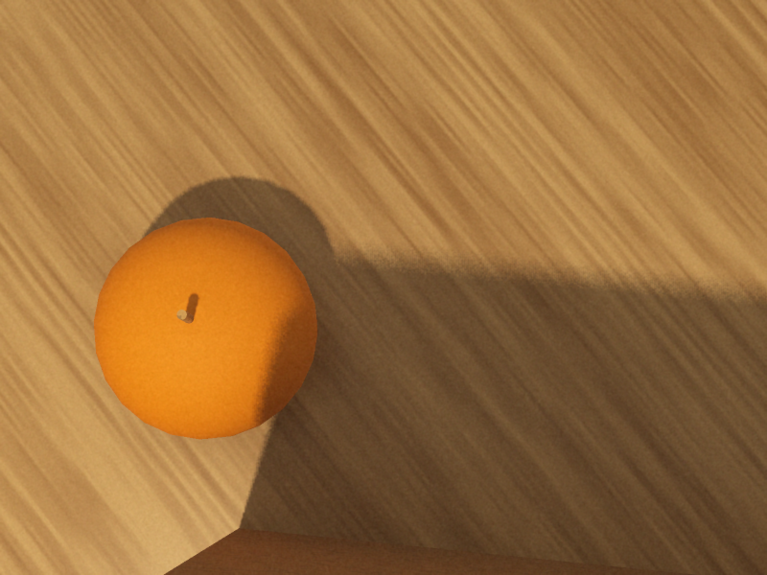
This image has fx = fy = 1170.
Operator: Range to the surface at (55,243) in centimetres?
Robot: 35.7 centimeters.
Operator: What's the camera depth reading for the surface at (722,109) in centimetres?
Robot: 36.0 centimeters.
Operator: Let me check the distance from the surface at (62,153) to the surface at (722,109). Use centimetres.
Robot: 20.4 centimeters.
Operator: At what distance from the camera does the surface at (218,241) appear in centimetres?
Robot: 30.7 centimeters.
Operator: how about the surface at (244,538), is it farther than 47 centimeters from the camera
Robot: No.
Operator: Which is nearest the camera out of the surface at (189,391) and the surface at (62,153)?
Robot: The surface at (189,391).
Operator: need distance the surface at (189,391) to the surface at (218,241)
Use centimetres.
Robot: 4.0 centimeters.
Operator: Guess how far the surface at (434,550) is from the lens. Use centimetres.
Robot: 33.8 centimeters.
